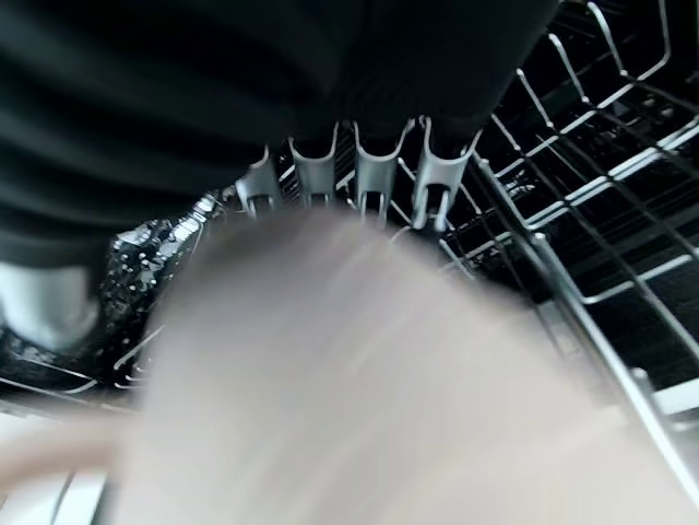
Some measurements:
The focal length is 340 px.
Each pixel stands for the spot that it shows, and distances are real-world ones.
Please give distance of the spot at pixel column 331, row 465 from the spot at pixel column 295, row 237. ~67 mm
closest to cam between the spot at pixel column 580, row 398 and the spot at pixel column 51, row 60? The spot at pixel column 51, row 60
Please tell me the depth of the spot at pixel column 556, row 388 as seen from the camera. ~103 mm
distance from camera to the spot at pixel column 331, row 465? ~85 mm
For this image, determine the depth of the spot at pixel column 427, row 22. ~57 mm
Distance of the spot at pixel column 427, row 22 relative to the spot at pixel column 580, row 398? ~104 mm
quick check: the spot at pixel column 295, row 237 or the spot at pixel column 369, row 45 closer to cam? The spot at pixel column 369, row 45
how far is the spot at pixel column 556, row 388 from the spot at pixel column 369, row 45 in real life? ~103 mm
